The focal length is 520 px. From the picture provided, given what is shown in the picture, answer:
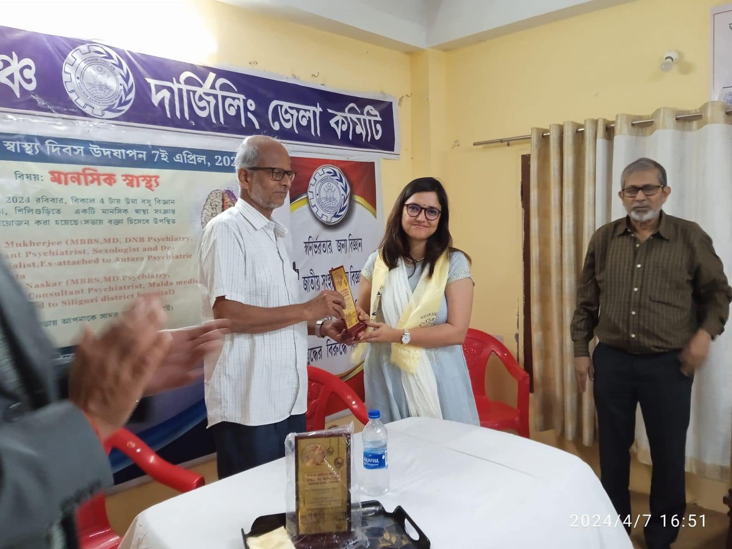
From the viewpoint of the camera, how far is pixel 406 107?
3512 millimetres

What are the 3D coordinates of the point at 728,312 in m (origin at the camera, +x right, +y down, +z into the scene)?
(1.51, 0.16, 2.17)

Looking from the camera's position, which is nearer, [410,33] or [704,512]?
[704,512]

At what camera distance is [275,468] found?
57.7 inches

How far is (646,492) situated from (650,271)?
1307mm

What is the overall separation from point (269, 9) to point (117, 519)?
2.50 m

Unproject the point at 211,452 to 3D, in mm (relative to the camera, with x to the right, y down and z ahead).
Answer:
(-734, 845, 2482)

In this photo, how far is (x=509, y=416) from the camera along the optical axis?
2.84 m

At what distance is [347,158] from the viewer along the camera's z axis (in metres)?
3.12

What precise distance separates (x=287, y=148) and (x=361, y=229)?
0.68 m

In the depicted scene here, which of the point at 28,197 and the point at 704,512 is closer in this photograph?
the point at 28,197

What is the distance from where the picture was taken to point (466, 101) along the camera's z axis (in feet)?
11.2

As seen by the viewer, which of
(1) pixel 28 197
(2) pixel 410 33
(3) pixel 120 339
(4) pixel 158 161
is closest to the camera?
(3) pixel 120 339

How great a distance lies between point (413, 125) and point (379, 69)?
0.43 metres

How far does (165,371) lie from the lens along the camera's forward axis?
2.85ft

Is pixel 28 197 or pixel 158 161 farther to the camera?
pixel 158 161

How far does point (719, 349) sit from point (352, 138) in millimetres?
2175

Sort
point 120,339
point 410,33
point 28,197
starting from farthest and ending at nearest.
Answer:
point 410,33 → point 28,197 → point 120,339

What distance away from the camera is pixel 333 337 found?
210cm

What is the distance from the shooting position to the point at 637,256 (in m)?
2.28

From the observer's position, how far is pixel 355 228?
3172 millimetres

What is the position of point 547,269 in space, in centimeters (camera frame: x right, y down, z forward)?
(102, -3, 294)

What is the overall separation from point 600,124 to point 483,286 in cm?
119
